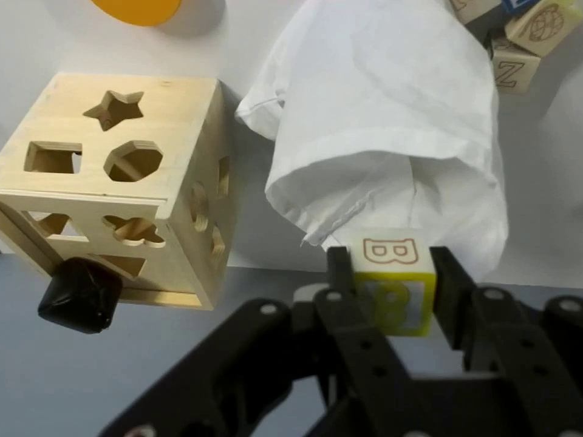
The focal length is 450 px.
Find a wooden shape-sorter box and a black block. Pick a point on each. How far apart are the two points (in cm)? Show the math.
Wooden shape-sorter box: pixel (93, 190), depth ~ 29.2 cm
Black block: pixel (80, 296), depth ~ 34.0 cm
Gap in the image plane ~ 8.5 cm
Depth gap = 34.0 - 29.2 = 4.8 cm
Distance = sqrt(gap in the image plane**2 + depth gap**2) = sqrt(8.5**2 + 4.8**2) = 9.8 cm
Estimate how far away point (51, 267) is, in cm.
36.8
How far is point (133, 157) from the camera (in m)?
0.34
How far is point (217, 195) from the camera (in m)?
0.39
